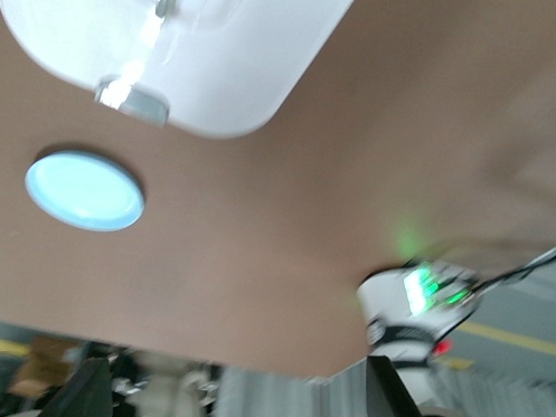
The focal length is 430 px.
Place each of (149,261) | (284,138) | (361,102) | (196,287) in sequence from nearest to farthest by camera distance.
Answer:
(361,102) → (284,138) → (149,261) → (196,287)

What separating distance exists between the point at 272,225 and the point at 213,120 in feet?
1.289

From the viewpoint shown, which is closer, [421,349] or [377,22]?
[377,22]

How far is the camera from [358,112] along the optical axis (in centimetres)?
57.6

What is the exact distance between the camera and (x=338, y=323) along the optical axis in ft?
3.555

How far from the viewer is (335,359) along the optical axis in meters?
1.278

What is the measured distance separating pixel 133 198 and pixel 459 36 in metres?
0.537

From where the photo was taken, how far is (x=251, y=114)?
397 millimetres

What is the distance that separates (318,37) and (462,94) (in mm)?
292

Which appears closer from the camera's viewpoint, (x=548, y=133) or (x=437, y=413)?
(x=437, y=413)

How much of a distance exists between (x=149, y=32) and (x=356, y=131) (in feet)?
1.116

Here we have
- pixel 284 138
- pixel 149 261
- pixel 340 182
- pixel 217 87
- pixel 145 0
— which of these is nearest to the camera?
pixel 145 0

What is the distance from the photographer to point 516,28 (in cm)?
48.2

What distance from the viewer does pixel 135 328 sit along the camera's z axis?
1166 mm

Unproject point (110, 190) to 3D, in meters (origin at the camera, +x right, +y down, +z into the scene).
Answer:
(-0.280, -0.030, 0.714)

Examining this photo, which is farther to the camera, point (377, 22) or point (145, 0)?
point (377, 22)

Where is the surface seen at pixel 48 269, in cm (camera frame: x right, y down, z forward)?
(-50.8, 13.6, 94.1)

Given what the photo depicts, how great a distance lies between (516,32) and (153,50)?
15.72 inches

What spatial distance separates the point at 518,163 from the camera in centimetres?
63.9

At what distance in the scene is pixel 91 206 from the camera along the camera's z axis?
0.755 m

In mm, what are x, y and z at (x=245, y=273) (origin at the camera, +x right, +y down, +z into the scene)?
(-69, 136, 911)

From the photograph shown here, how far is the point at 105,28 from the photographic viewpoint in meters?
0.333

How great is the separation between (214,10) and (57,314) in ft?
3.465
